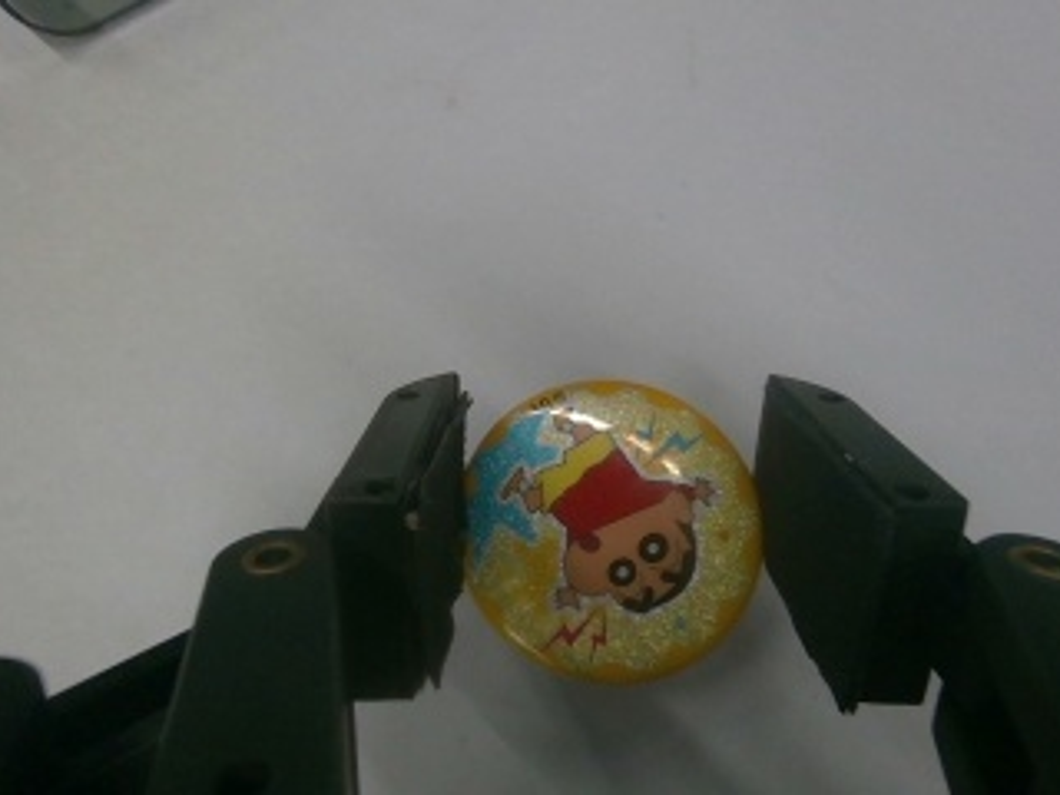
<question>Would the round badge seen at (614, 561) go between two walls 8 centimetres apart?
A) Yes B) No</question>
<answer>A</answer>
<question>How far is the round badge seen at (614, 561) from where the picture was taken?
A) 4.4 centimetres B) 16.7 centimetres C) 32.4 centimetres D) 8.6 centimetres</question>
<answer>D</answer>
